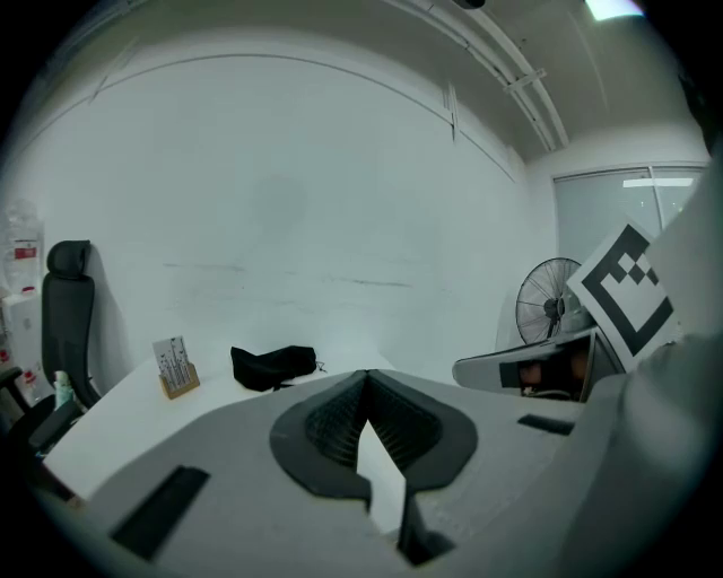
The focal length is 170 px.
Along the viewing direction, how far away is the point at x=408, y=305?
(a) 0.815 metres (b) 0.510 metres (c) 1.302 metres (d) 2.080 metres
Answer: (a) 0.815 metres
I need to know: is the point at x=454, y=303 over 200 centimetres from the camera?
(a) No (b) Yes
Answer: (a) No
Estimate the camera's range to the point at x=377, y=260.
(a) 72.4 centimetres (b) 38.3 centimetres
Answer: (a) 72.4 centimetres
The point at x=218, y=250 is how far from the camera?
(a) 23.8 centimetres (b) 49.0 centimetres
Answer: (b) 49.0 centimetres
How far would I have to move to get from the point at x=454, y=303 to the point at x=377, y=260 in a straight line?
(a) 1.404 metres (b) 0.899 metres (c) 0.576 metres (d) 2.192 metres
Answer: (c) 0.576 metres
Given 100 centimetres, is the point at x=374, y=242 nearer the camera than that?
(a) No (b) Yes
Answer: (b) Yes
